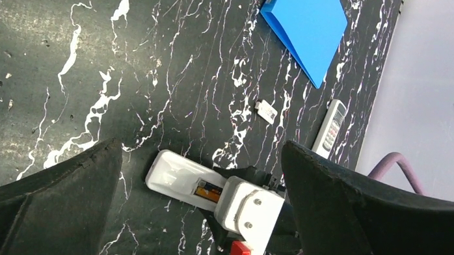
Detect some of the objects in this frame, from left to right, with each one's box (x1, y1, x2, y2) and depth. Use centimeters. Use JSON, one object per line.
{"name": "small white plastic part", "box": [145, 150, 226, 212], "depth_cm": 33.8}
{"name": "small white plastic part", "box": [255, 100, 278, 124], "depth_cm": 44.9}
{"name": "white remote control", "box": [312, 100, 347, 159], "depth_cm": 58.7}

